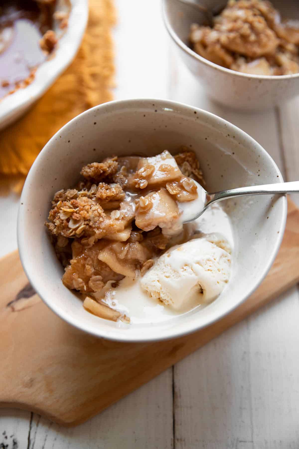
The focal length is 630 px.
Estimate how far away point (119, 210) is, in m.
0.37
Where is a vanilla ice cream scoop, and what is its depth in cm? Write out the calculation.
Location: (189, 275)
Edge pixels: (147, 291), (230, 258)
Size in the image = sqrt((230 - 147)**2 + (291 - 258)**2) = 89 px
Real size ~ 5.2 cm
Depth = focal length * real size / size in the image = 630 * 5.2 / 89 = 36.8 cm
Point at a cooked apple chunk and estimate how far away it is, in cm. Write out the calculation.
Location: (155, 172)
Edge pixels: (127, 182), (176, 163)
Size in the image = sqrt((176 - 127)**2 + (182 - 163)**2) = 53 px
Real size ~ 3.1 cm
Depth = focal length * real size / size in the image = 630 * 3.1 / 53 = 36.8 cm
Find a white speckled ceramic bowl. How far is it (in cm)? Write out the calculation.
Location: (152, 138)
Edge pixels: (20, 214), (284, 196)
Size in the image = sqrt((284 - 20)**2 + (214 - 196)**2) = 265 px
Real size ~ 15.5 cm
Depth = focal length * real size / size in the image = 630 * 15.5 / 265 = 36.8 cm
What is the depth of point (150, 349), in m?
0.39
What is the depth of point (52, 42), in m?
0.46
